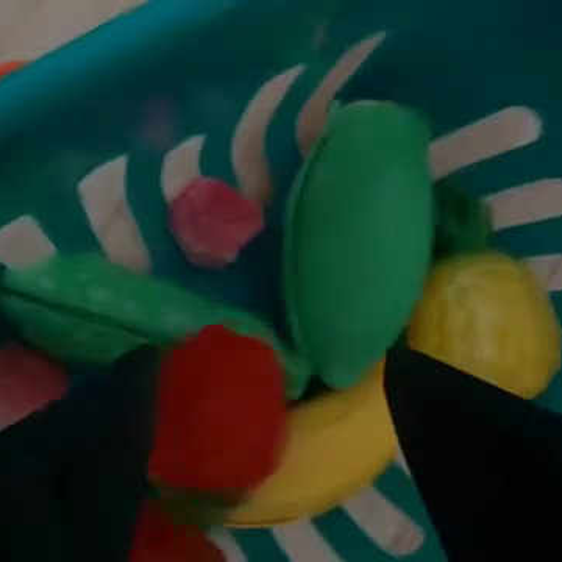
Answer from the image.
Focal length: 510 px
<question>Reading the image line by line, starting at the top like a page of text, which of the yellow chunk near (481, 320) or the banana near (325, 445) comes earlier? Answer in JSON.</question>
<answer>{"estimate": "the yellow chunk"}</answer>
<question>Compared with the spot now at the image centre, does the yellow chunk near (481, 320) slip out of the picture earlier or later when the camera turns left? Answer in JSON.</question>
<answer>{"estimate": "earlier"}</answer>
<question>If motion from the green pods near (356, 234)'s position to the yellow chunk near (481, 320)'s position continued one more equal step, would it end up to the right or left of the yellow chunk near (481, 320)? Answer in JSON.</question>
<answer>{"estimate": "right"}</answer>
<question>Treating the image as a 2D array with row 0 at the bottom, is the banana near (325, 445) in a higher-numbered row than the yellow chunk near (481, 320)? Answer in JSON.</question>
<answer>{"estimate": "no"}</answer>
